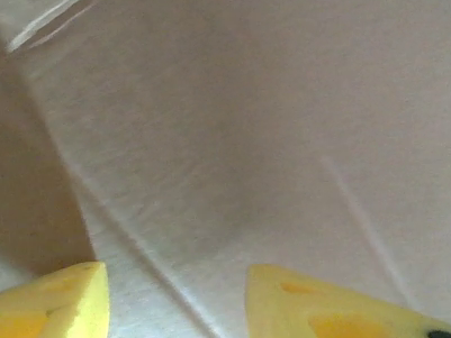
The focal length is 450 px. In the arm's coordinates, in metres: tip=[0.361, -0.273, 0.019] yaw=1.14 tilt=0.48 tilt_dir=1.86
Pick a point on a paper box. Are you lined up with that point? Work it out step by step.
Paper box: pixel (296, 75)
Where the gripper would land: (156, 260)
Gap right in the image: about 0.036 m
Gap up in the image: about 0.043 m
Image right, in the arm's axes = (cos(yaw), sin(yaw)) = (cos(1.14), sin(1.14)) = (0.418, 0.909)
Image up, in the arm's axes = (-sin(yaw), cos(yaw)) = (-0.909, 0.418)
Move = gap right * image right + gap up * image up = 0.036 * (0.418, 0.909) + 0.043 * (-0.909, 0.418) = (-0.024, 0.051) m
Target = tip + move = (0.361, -0.273) + (-0.024, 0.051) = (0.337, -0.222) m
Distance to move = sqrt((-0.024)^2 + 0.051^2) = 0.056 m
Lined up (within 0.02 m)? 0.056 >= 0.02, so no
